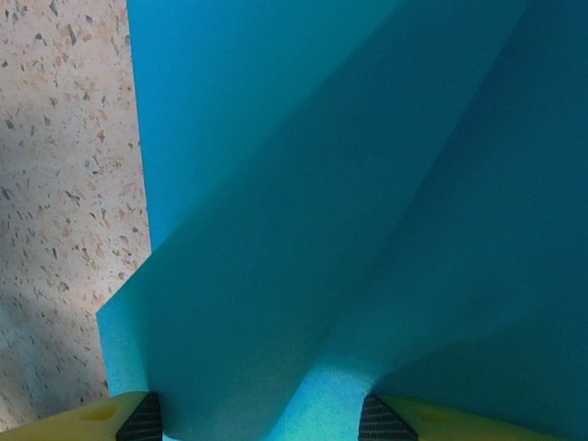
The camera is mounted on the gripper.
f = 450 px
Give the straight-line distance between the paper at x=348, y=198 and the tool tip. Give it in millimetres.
48
